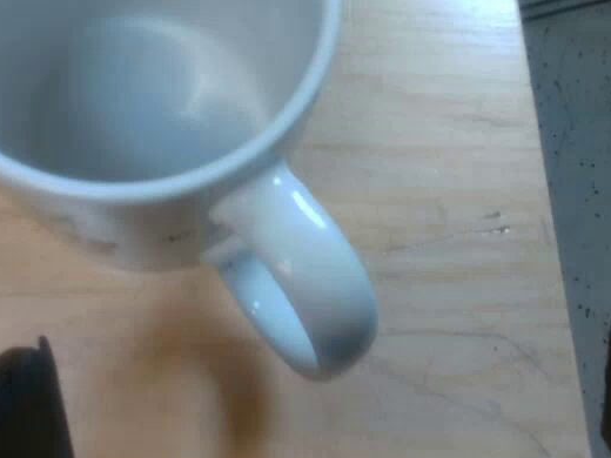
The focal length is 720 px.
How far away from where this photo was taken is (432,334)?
8.83 inches

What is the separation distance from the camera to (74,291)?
21.1 centimetres

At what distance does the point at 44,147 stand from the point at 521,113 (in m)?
0.155

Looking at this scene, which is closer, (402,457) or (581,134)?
(402,457)

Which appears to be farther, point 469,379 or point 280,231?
point 469,379

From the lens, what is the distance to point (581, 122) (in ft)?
3.790

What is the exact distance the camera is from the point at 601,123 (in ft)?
3.808

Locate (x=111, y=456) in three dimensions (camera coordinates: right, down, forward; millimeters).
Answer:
(-54, 63, 202)

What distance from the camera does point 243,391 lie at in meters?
0.212

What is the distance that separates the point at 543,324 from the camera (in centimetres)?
23.0

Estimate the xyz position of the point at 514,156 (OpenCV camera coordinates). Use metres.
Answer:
(0.071, -0.024, 0.242)

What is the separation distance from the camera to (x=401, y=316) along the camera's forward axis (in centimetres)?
22.4

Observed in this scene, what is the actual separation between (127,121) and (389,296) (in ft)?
0.319

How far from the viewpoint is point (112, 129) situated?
8.68 inches

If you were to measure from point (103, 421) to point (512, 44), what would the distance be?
18.2 cm

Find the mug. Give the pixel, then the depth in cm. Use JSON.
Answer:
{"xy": [136, 72], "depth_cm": 22.6}
